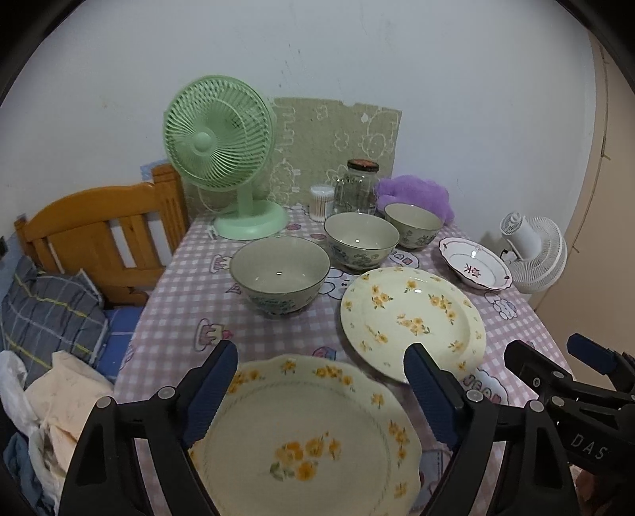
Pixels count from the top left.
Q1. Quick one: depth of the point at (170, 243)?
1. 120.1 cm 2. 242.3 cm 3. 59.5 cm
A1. 3. 59.5 cm

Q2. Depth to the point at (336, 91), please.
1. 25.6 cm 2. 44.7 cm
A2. 2. 44.7 cm

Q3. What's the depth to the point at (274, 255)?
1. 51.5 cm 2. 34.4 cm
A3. 2. 34.4 cm

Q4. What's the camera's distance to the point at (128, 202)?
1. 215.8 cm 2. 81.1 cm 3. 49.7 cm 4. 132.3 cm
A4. 3. 49.7 cm

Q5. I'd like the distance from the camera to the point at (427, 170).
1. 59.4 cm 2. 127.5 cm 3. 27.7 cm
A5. 1. 59.4 cm

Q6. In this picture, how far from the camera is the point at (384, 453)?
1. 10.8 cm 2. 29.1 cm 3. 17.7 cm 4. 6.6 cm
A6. 3. 17.7 cm

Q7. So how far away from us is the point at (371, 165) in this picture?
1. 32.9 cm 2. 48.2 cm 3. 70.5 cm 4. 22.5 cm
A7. 2. 48.2 cm

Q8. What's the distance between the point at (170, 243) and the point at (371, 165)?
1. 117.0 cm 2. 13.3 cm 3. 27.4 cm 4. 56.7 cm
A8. 4. 56.7 cm

